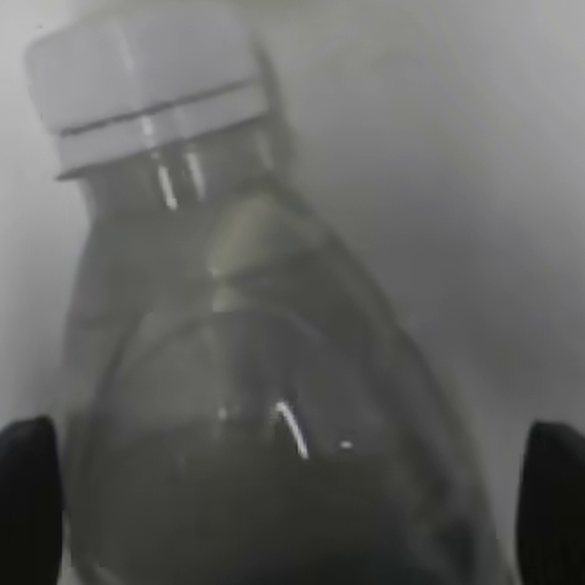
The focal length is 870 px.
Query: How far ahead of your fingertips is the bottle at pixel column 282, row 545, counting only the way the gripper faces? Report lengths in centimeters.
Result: 0.8 centimeters
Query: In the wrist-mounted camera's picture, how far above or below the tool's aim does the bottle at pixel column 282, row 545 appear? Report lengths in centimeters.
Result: down by 1.2 centimeters
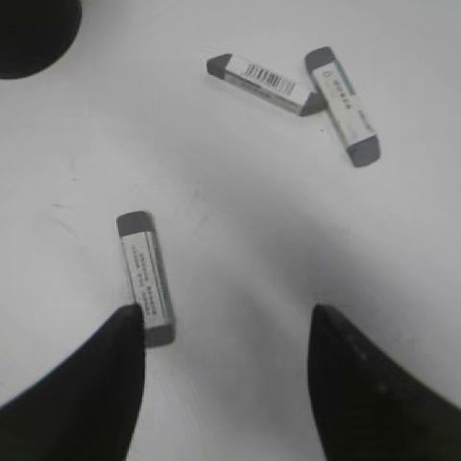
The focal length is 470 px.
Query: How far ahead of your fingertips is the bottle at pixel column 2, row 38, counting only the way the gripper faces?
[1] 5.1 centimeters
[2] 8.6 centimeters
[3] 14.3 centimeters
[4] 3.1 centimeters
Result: [3] 14.3 centimeters
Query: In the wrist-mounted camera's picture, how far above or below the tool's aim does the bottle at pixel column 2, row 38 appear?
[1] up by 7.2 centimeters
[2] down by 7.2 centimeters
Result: [1] up by 7.2 centimeters
